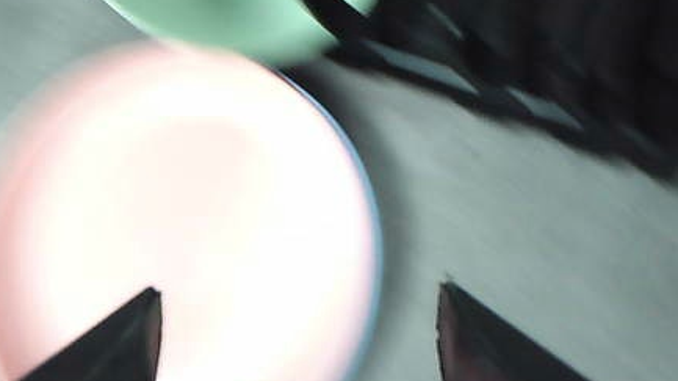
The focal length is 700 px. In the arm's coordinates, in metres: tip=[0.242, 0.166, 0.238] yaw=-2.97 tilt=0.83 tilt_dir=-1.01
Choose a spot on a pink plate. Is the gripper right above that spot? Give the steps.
Pink plate: at (177, 171)
Going straight down, the gripper lands at: (481, 377)
Error right in the picture: about -0.146 m
Error up in the picture: about 0.106 m
Picture right, in the arm's axes = (cos(yaw), sin(yaw)) = (cos(-2.97), sin(-2.97)) = (-0.985, -0.171)
Picture up, in the arm's axes = (-sin(yaw), cos(yaw)) = (0.171, -0.985)
Move = error right * picture right + error up * picture up = -0.146 * (-0.985, -0.171) + 0.106 * (0.171, -0.985) = (0.162, -0.079) m
New position = tip + move = (0.242, 0.166) + (0.162, -0.079) = (0.404, 0.087) m
Length of the move = sqrt(0.162^2 + (-0.079)^2) = 0.180 m
Lined up (within 0.02 m)? 0.180 >= 0.02, so no
